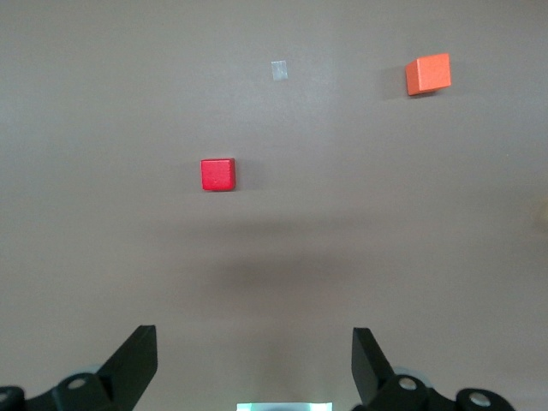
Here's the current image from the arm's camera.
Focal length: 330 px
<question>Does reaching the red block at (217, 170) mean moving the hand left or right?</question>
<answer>Left, judging by the image.</answer>
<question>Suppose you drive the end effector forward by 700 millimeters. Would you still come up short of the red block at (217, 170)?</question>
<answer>No.</answer>
